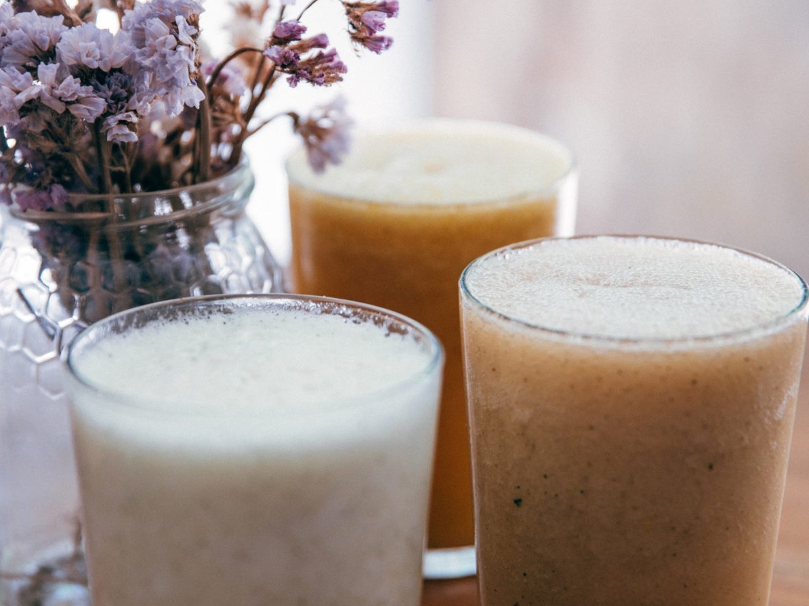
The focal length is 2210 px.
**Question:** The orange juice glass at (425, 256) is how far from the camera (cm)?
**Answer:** 62.0 cm

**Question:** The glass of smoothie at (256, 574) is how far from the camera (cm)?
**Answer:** 47.5 cm

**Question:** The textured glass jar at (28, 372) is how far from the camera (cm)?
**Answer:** 60.0 cm

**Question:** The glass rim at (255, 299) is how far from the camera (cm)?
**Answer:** 53.7 cm

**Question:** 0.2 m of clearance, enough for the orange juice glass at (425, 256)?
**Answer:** yes

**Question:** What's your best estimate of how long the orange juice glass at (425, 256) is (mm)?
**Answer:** 130 mm

